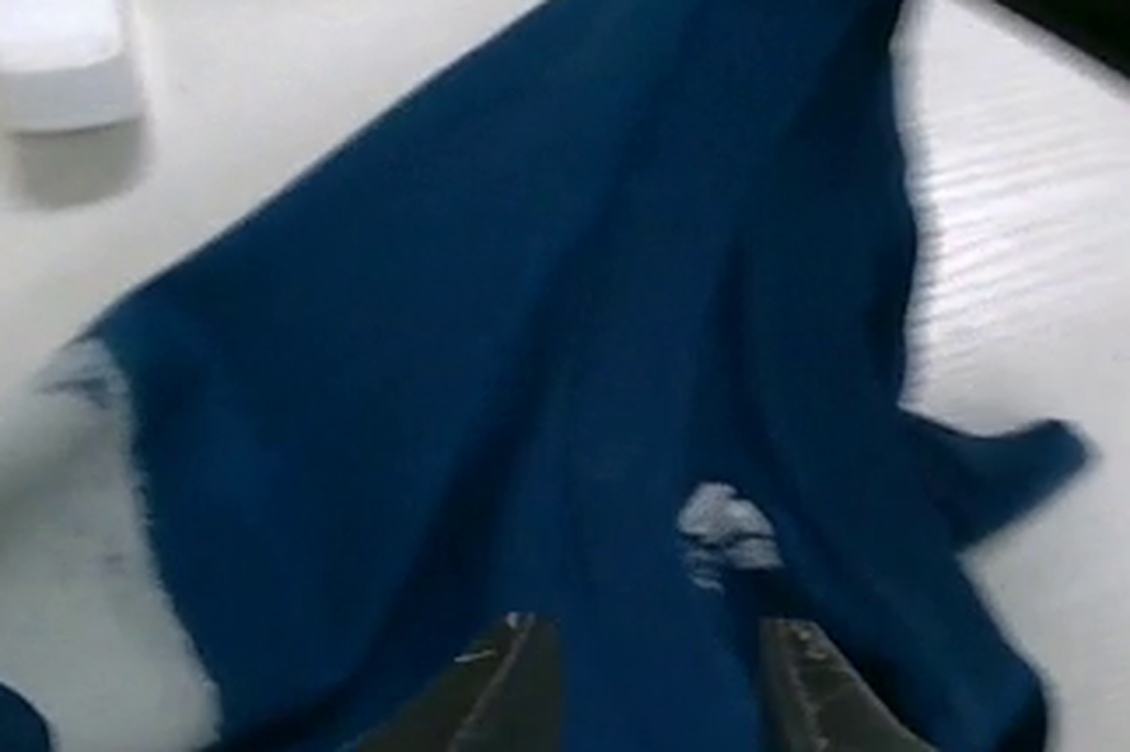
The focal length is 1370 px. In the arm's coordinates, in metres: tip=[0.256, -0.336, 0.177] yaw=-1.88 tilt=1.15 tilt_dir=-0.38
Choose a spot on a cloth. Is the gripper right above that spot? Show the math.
Cloth: pixel (120, 557)
Where the gripper would land: (581, 736)
Offset right in the picture ≈ -0.081 m
Offset up in the picture ≈ 0.027 m
Picture right, in the arm's axes = (cos(yaw), sin(yaw)) = (cos(-1.88), sin(-1.88)) = (-0.304, -0.953)
Picture up, in the arm's axes = (-sin(yaw), cos(yaw)) = (0.953, -0.304)
Move = offset right × picture right + offset up × picture up = -0.081 × (-0.304, -0.953) + 0.027 × (0.953, -0.304) = (0.050, 0.069) m
Goal = tip + move = (0.256, -0.336) + (0.050, 0.069) = (0.306, -0.267) m
Length of the move = √(0.050² + 0.069²) = 0.085 m
Lined up (within 0.02 m)? 0.085 ≥ 0.02, so no
